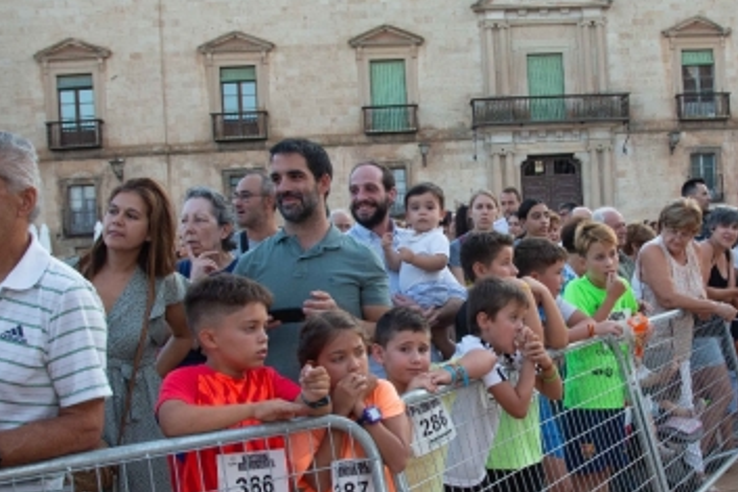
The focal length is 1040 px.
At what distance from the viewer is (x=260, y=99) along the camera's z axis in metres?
32.6

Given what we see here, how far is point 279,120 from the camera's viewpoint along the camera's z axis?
107 ft

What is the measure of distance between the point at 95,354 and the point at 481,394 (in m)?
1.51

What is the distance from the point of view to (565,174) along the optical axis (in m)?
32.9

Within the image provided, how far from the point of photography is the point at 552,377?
13.1ft

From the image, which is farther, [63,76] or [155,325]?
[63,76]

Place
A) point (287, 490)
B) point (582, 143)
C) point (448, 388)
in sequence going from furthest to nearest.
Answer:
1. point (582, 143)
2. point (448, 388)
3. point (287, 490)

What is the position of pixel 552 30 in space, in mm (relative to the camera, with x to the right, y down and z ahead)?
(5801, -6774, 32672)

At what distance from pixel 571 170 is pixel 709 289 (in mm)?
26815

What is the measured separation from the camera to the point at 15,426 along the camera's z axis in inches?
106

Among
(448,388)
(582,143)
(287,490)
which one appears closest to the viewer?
(287,490)

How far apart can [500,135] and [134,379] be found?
94.8 ft

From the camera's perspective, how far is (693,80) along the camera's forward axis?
32.6 m

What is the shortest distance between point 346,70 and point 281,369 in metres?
29.2

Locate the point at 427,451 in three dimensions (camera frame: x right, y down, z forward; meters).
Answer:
(0.18, 0.64, 3.23)

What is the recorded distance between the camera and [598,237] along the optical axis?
551cm

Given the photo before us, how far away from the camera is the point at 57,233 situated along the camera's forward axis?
32576mm

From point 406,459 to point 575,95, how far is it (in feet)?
99.7

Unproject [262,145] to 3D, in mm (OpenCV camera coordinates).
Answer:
(-3165, -3020, 32394)

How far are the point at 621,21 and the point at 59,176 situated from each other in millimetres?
17811

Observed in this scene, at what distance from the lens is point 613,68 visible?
32.6 metres

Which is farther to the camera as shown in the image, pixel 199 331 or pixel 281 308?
pixel 281 308
